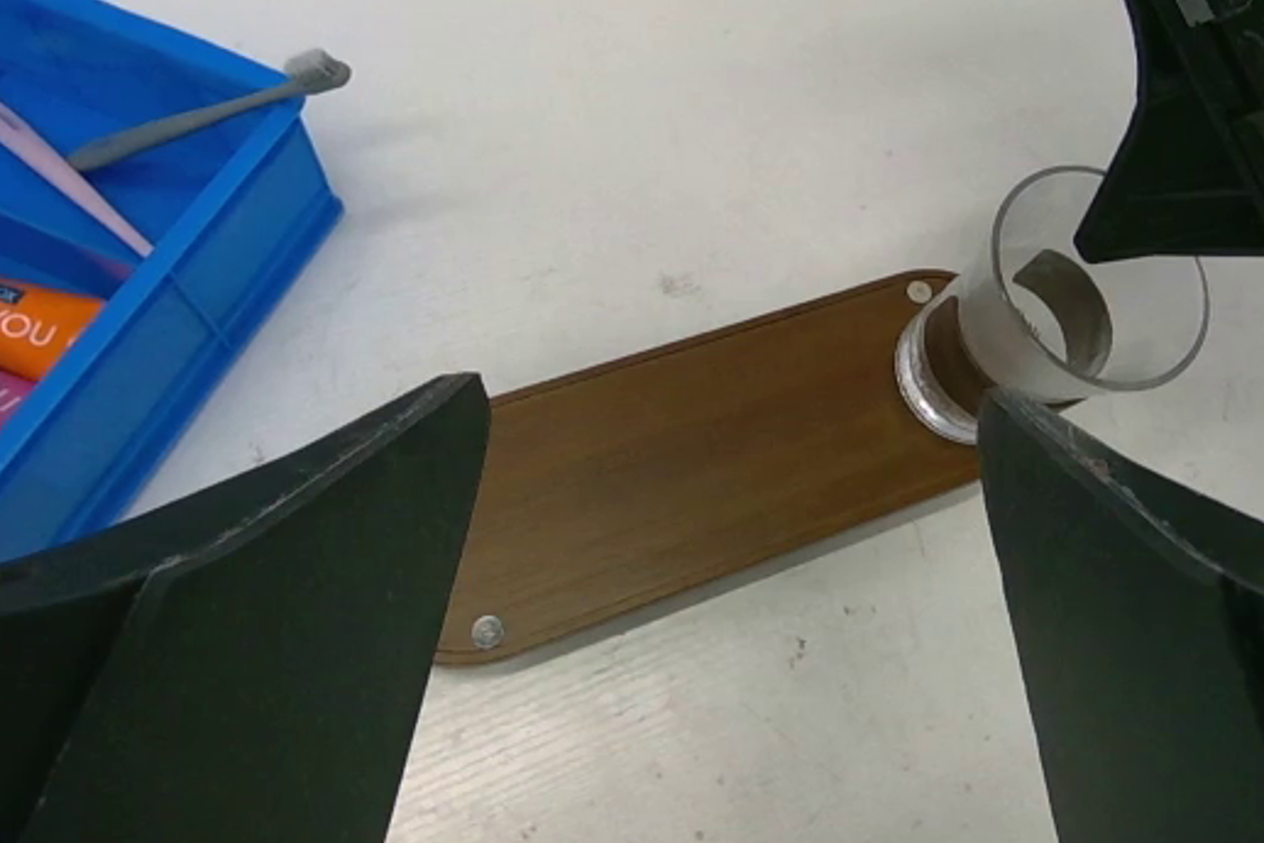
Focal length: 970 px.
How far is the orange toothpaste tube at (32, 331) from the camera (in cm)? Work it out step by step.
Physical size ~ 3.8 cm
Opposite edges: (22, 378), (43, 287)
Apparent size = sqrt((43 - 22)**2 + (378 - 287)**2) = 93 px
Distance from the camera = focal length * physical size / apparent size = 970 * 3.8 / 93 = 39.6 cm
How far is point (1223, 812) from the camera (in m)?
0.070
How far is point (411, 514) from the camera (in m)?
0.120
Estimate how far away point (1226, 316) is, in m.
0.491
